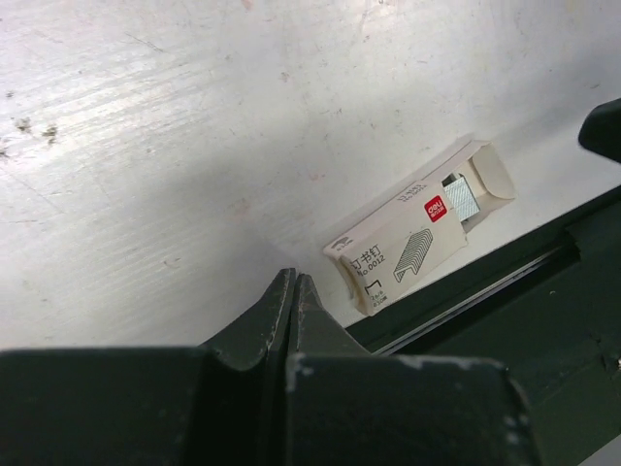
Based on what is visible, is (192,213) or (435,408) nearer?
(435,408)

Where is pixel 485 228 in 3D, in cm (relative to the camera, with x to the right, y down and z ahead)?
(8.5, -0.4, 18.2)

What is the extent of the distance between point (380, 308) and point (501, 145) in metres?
0.10

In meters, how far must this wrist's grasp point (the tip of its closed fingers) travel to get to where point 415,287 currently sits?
0.06

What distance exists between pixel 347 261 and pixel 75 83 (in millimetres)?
109

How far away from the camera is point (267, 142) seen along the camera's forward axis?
14.4cm

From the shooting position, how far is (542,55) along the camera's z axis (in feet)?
0.57

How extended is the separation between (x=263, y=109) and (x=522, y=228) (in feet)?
0.46

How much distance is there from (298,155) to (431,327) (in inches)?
4.36

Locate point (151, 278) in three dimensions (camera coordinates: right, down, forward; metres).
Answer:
(-0.058, 0.015, 0.141)

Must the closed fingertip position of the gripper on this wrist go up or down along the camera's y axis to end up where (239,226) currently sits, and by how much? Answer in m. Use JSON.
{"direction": "up", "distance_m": 0.021}

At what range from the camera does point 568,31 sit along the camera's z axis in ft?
0.57

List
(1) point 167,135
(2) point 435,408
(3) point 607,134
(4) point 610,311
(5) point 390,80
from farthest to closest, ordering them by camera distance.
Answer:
(4) point 610,311 → (5) point 390,80 → (1) point 167,135 → (3) point 607,134 → (2) point 435,408

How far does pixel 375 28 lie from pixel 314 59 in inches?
1.12

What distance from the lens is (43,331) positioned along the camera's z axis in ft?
0.44

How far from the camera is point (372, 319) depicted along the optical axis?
0.17 metres

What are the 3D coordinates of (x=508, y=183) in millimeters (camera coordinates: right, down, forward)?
(93, -25, 176)

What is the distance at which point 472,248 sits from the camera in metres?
0.18

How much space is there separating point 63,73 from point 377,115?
0.368 feet

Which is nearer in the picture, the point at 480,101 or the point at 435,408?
the point at 435,408

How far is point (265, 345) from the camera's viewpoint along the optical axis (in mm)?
79

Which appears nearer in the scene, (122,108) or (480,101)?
(122,108)

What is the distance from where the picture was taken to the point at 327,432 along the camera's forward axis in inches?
1.16

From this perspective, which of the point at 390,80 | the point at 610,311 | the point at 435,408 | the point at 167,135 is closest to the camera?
the point at 435,408

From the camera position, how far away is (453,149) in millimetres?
169

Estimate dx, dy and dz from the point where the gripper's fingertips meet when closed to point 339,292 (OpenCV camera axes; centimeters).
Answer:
(1.8, 0.7, 1.6)

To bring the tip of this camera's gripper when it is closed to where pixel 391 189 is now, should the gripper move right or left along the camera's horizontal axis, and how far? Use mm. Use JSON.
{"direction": "right", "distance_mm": 40}
